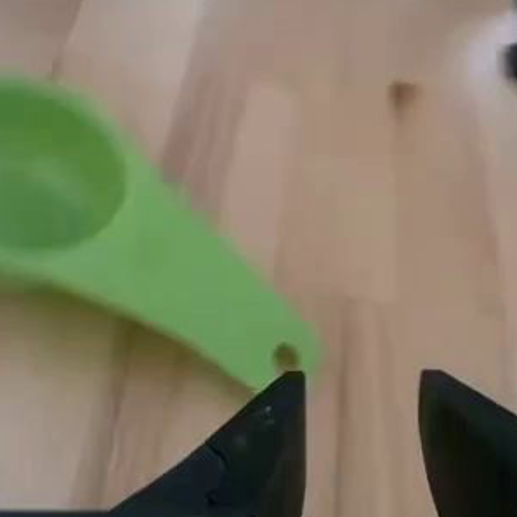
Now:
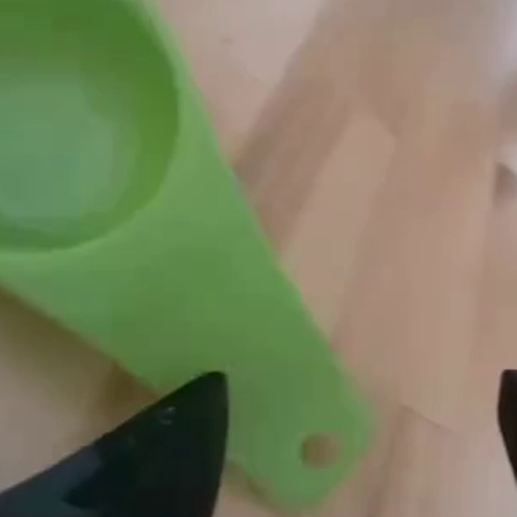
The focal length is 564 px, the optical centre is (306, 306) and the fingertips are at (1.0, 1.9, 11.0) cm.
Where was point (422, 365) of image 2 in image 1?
[357, 262]
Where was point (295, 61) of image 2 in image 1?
[191, 63]
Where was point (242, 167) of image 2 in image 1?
[169, 164]
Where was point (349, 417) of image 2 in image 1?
[301, 328]
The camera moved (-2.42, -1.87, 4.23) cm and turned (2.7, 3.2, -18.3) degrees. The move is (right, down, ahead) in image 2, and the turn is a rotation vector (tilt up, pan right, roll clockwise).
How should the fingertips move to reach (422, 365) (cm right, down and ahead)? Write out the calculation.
In image 1: (357, 262)
Lens distortion: small
Without the rotation = (357, 262) rotated by (-2.7, -3.2, 18.3) degrees = (333, 301)
Disparity in x = 333 - 422 = -89 px
Pixels from centre = 333 - 306 = 27 px
Depth = (focal length × move right - pixels from centre × move ahead) / disparity = (564 × (-2.42) - 27 × 4.23) / (-89) = (-1364.88 - 114.21) / (-89) = -1479.09 / (-89) = 16.6 cm
Right of the camera = (x - centre x) × depth / focal length = (422 - 306) × 16.6 / 564 = 3.4 cm
Down from the camera = (y - centre y) × depth / focal length = (365 - 306) × 16.6 / 564 = 1.7 cm
From the fingertips = (right, down, depth) - fingertips = (3.4, 1.7, 16.6) - (1.0, 1.9, 11.0) = (2.4, -0.2, 5.6) cm
Between the fingers? no
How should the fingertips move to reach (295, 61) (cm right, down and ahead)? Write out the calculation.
In image 1: (191, 63)
Lens distortion: small
Without the rotation = (191, 63) rotated by (-2.7, -3.2, 18.3) degrees = (239, 63)
Disparity in x = 239 - 295 = -56 px
Pixels from centre = 239 - 306 = -67 px
Depth = (focal length × move right - pixels from centre × move ahead) / disparity = (564 × (-2.42) - (-67) × 4.23) / (-56) = (-1364.88 - (-283.41)) / (-56) = -1081.47 / (-56) = 19.3 cm
Right of the camera = (x - centre x) × depth / focal length = (295 - 306) × 19.3 / 564 = -0.4 cm
Down from the camera = (y - centre y) × depth / focal length = (61 - 306) × 19.3 / 564 = -8.4 cm
From the fingertips = (right, down, depth) - fingertips = (-0.4, -8.4, 19.3) - (1.0, 1.9, 11.0) = (-1.4, -10.3, 8.3) cm
Between the fingers? no
